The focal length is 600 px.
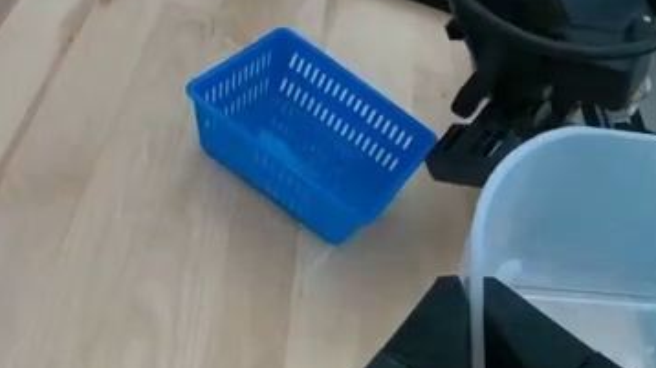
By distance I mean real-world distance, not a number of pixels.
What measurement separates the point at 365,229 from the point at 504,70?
0.161 metres

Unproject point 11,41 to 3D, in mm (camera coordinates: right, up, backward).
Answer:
(-222, 101, -456)

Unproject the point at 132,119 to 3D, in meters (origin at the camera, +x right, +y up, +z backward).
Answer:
(-0.136, 0.045, -0.443)

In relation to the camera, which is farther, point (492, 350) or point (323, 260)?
point (323, 260)

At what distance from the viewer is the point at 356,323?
39.3cm

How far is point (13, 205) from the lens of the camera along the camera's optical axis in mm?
378

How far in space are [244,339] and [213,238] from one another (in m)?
0.073

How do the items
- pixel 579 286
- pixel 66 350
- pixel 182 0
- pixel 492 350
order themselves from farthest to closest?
pixel 182 0, pixel 66 350, pixel 579 286, pixel 492 350

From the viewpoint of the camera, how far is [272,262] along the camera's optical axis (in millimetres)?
403

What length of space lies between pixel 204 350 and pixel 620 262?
26.1 centimetres

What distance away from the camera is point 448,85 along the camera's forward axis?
582 millimetres

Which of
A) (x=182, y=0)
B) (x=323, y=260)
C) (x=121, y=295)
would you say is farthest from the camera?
(x=182, y=0)

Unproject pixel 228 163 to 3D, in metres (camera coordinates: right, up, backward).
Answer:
(-0.069, 0.014, -0.434)

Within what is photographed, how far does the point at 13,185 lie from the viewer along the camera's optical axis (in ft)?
1.268

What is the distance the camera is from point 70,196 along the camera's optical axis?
1.288 feet

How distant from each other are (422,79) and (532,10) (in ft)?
0.960

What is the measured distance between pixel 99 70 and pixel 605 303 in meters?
0.405

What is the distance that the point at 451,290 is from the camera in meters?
0.094

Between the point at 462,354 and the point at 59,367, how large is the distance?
0.310m

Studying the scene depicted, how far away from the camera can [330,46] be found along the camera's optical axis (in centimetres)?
56.4

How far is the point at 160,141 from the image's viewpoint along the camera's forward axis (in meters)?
0.439

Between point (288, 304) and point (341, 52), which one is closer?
point (288, 304)

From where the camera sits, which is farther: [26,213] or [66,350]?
[26,213]
